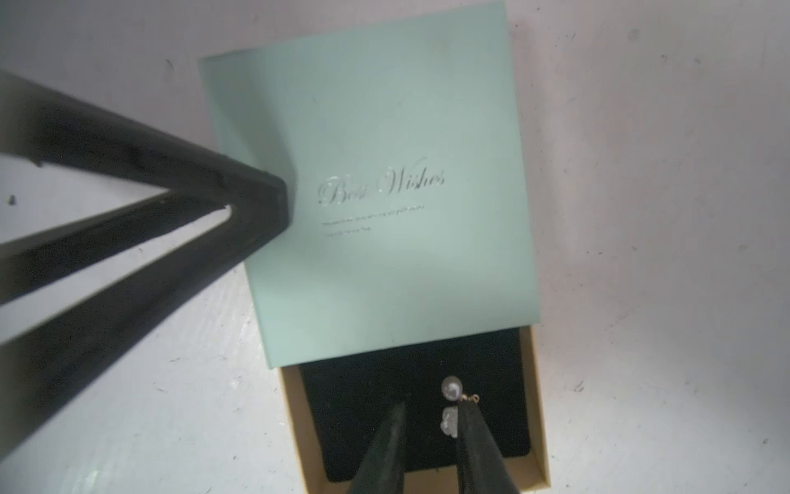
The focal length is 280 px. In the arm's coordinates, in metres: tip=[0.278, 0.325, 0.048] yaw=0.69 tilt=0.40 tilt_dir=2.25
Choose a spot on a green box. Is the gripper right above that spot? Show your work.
Green box: at (385, 255)
Going straight down, the gripper lands at: (411, 362)
Error right in the picture ≈ -0.011 m
Error up in the picture ≈ 0.049 m
Picture right, in the arm's axes = (cos(yaw), sin(yaw)) = (cos(0.69), sin(0.69)) = (0.771, 0.637)
Picture up, in the arm's axes = (-sin(yaw), cos(yaw)) = (-0.637, 0.771)
Move = error right · picture right + error up · picture up = -0.011 · (0.771, 0.637) + 0.049 · (-0.637, 0.771) = (-0.040, 0.031) m
Target = tip + move = (0.278, 0.325) + (-0.040, 0.031) = (0.238, 0.356) m
Distance to move = √((-0.040)² + 0.031²) = 0.051 m
Lined up (within 0.02 m)? 0.051 ≥ 0.02, so no
